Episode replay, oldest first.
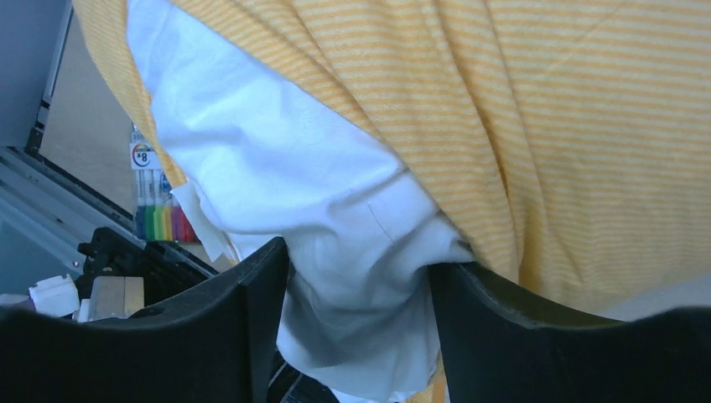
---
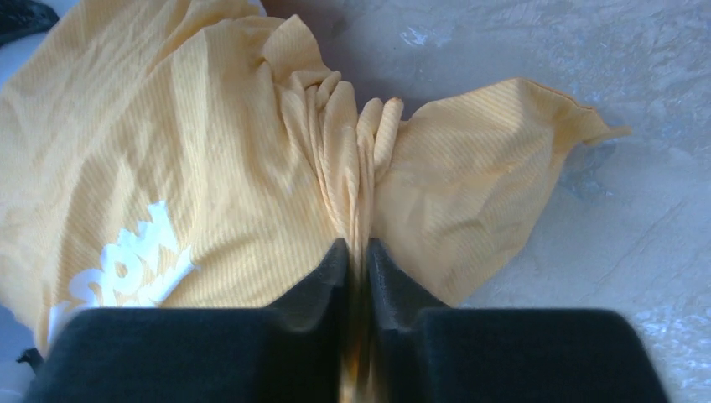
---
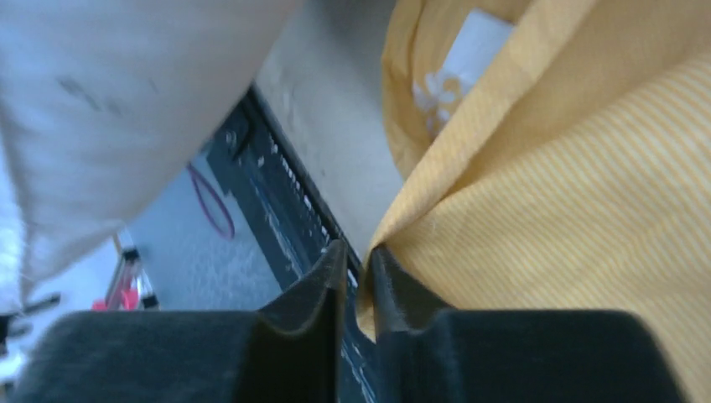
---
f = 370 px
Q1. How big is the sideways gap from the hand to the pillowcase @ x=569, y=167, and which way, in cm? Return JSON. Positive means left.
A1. {"left_cm": -9.5}

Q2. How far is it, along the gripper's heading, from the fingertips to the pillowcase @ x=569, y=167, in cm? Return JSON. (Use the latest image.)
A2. {"result_cm": 3.4}

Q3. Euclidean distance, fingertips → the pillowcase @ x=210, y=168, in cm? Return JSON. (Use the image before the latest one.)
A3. {"result_cm": 7.6}

